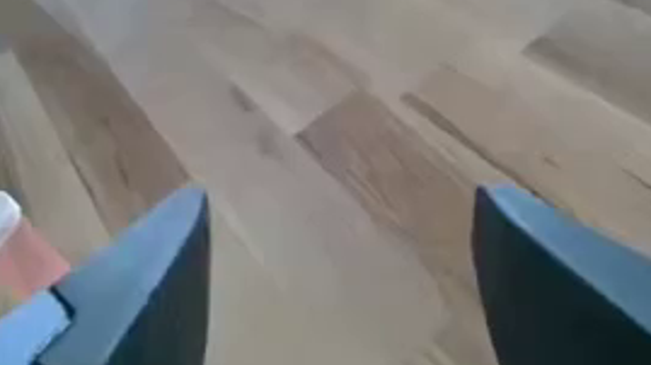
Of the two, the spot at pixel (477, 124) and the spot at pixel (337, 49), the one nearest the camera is the spot at pixel (477, 124).
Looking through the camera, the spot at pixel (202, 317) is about 3.8 inches away.
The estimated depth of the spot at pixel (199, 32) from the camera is 16.4 inches.
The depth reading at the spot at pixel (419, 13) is 14.1 inches.
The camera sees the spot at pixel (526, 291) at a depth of 3.6 inches.
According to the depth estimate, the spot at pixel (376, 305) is 10.6 inches from the camera.
